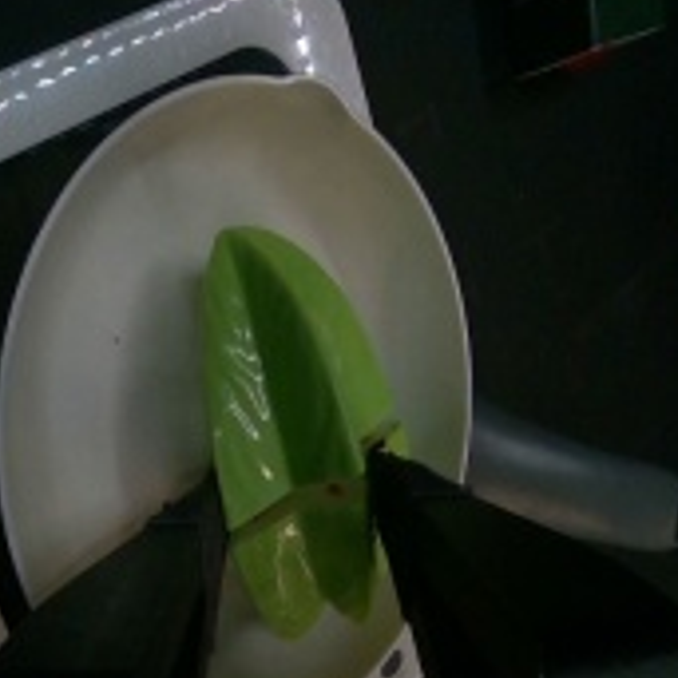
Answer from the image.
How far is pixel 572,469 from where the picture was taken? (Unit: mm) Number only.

201

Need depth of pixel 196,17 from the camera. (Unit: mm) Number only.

171

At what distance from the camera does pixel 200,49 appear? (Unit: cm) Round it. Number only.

17

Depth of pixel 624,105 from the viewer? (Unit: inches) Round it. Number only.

11

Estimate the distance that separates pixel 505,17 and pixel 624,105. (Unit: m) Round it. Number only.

0.07

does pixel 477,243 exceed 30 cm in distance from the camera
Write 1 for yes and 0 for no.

0

